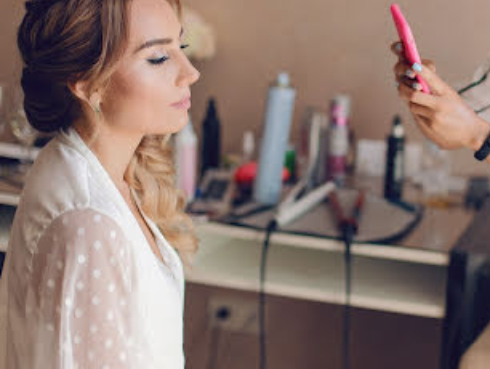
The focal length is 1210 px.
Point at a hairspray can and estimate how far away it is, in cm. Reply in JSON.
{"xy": [274, 140], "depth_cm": 217.4}
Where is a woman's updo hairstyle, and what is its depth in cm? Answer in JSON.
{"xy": [92, 56], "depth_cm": 156.3}
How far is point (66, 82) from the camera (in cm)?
159.0
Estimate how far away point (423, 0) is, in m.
2.39
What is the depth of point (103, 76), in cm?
158.0
